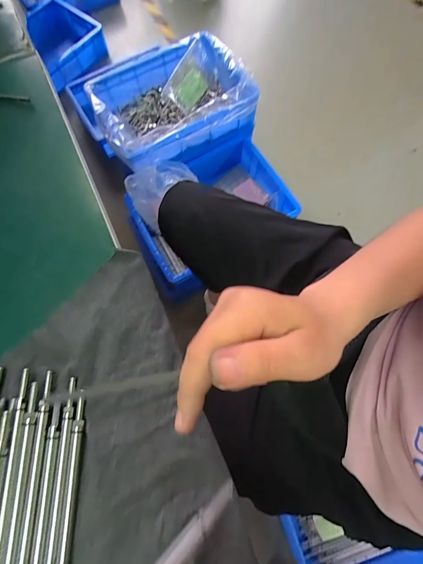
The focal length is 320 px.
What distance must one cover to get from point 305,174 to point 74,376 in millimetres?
1437

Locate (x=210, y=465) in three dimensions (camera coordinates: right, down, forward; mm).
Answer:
(-1, 119, 209)

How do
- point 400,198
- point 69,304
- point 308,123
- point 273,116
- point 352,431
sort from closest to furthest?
point 69,304, point 352,431, point 273,116, point 308,123, point 400,198

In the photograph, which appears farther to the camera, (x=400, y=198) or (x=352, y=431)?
(x=400, y=198)

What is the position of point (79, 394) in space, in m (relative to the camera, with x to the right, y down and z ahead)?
(-0.093, 0.080, 0.225)

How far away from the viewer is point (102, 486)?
0.692 ft

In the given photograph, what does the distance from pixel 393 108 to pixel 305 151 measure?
1.049 ft

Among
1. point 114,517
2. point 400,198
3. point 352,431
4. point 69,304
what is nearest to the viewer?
point 114,517

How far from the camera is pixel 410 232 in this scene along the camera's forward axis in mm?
274

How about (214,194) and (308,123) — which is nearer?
(214,194)

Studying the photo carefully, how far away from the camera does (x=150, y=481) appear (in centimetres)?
21.1

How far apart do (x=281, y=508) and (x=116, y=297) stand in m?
0.367

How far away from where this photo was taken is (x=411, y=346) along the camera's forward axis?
0.275 m

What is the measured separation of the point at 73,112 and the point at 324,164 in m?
1.002

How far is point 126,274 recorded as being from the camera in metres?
0.252

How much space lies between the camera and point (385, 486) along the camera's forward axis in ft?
0.953

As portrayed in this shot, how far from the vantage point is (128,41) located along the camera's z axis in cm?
122.5

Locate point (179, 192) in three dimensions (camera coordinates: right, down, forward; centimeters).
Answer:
(-5.2, -14.3, 50.6)

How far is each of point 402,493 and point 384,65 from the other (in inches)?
45.84

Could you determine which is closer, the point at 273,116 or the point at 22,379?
the point at 22,379

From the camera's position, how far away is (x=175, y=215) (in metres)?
0.493

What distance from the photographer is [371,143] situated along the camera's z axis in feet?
4.221

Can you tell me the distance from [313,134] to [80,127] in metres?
0.830
